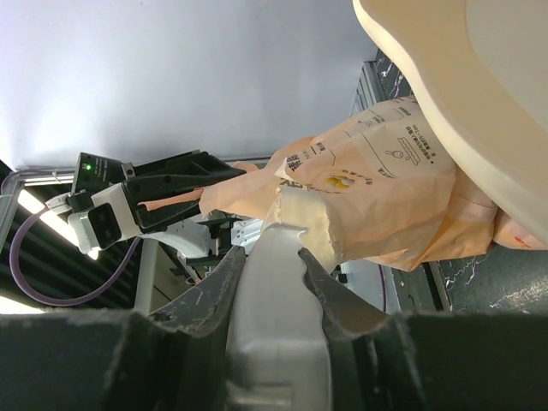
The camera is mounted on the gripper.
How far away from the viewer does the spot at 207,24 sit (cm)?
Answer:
approx. 60.1cm
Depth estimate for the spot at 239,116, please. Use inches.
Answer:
approx. 31.8in
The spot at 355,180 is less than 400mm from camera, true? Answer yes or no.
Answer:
yes
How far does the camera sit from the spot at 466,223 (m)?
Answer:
approx. 0.263m
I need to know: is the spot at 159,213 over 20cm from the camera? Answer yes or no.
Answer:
yes
